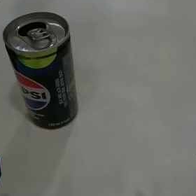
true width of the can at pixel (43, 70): 48 millimeters
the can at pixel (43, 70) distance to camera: 211 millimeters
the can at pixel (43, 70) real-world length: 110 millimeters
